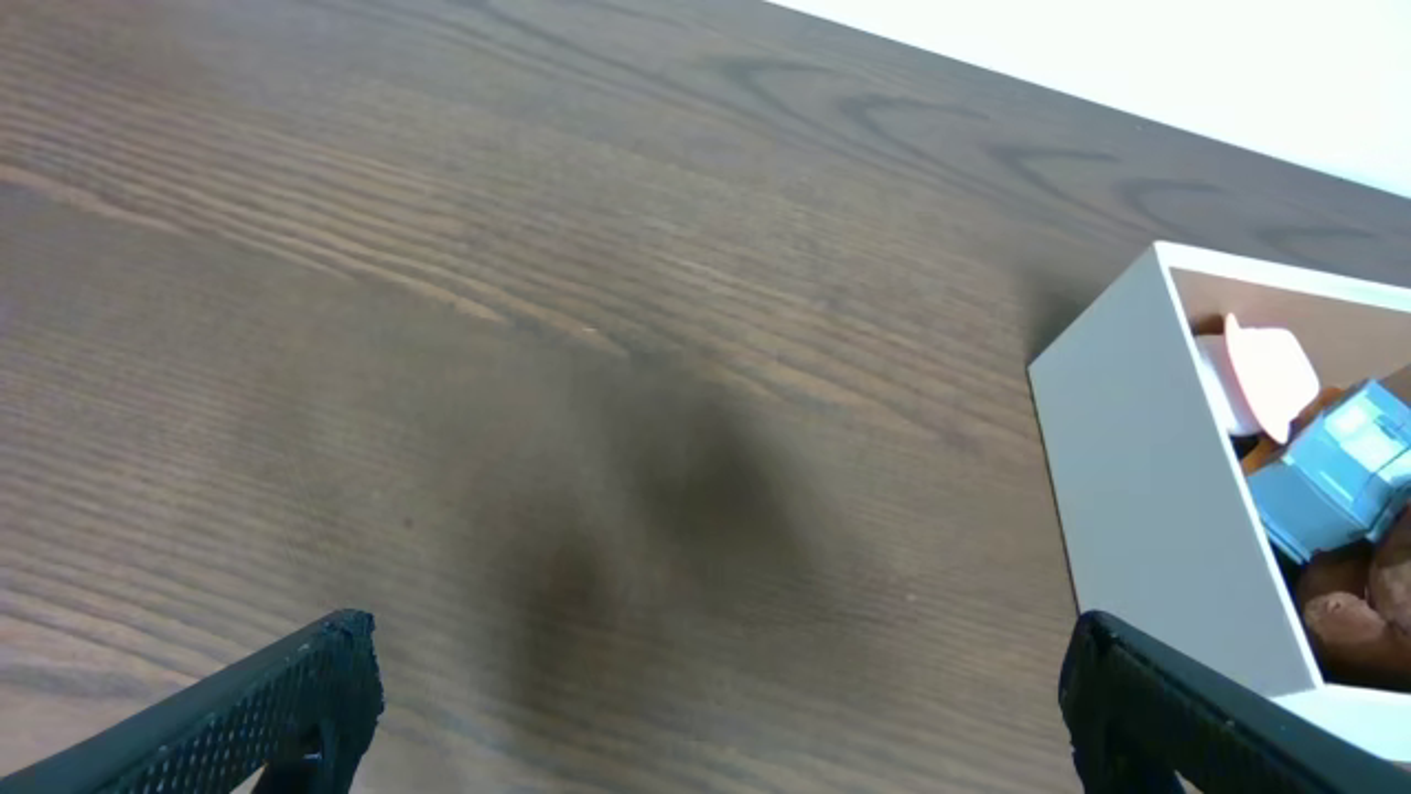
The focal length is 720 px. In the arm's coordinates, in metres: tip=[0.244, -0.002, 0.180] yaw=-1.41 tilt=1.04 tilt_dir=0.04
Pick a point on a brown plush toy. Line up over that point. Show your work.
Brown plush toy: at (1354, 583)
Going straight down, the gripper lands at: (599, 777)
Offset right in the image ≈ 0.306 m
Offset up in the image ≈ 0.075 m
Image right, in the arm's axes = (cos(yaw), sin(yaw)) = (cos(-1.41), sin(-1.41)) = (0.160, -0.987)
Image up, in the arm's axes = (-sin(yaw), cos(yaw)) = (0.987, 0.160)
Move = offset right · image right + offset up · image up = 0.306 · (0.160, -0.987) + 0.075 · (0.987, 0.160) = (0.123, -0.290) m
New position = tip + move = (0.244, -0.002) + (0.123, -0.290) = (0.367, -0.292) m
Distance to move = √(0.123² + (-0.290)²) = 0.315 m
Lined up before moving (within 0.02 m)? 0.315 ≥ 0.02, so no
